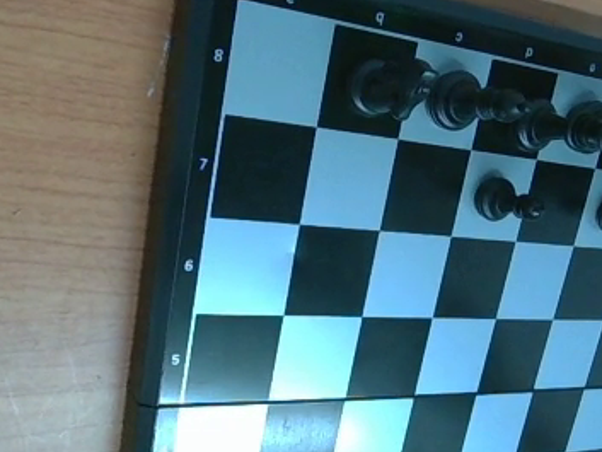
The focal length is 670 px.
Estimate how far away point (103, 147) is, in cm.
20.5
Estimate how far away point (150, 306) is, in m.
0.213
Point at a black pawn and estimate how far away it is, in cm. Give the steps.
Pixel: (498, 200)
Endpoints: (476, 198), (536, 198)
Apparent span = 536 - 476 = 60 px
Actual span ≈ 2.0 cm
Depth = focal length · actual span / apparent span = 670 · 2.0 / 60 = 22.3 cm
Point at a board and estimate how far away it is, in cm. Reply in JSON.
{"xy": [374, 362], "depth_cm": 24.7}
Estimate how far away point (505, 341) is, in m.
0.269
